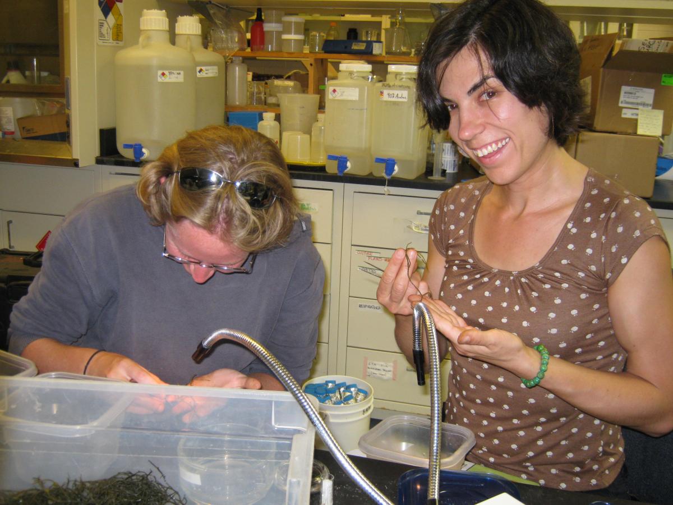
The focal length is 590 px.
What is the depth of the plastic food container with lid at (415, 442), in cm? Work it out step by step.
Opposite edges: (364, 434), (469, 452)
Real size ≈ 18.4 cm
Size in the image = √((469 - 364)² + (452 - 434)²) = 107 px
Depth = focal length × real size / size in the image = 590 × 18.4 / 107 = 101.5 cm
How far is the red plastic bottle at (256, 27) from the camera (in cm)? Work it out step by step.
Opposite edges: (257, 8), (257, 51)
Real size ≈ 22.0 cm
Size in the image = 51 - 8 = 43 px
Depth = focal length × real size / size in the image = 590 × 22.0 / 43 = 301.9 cm
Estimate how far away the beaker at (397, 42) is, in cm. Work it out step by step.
Opposite edges: (396, 26), (396, 55)
Real size ≈ 14.6 cm
Size in the image = 55 - 26 = 29 px
Depth = focal length × real size / size in the image = 590 × 14.6 / 29 = 297.0 cm
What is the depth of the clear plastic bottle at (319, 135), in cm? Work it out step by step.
Opposite edges: (319, 113), (319, 163)
Real size ≈ 22.1 cm
Size in the image = 163 - 113 = 50 px
Depth = focal length × real size / size in the image = 590 × 22.1 / 50 = 260.8 cm
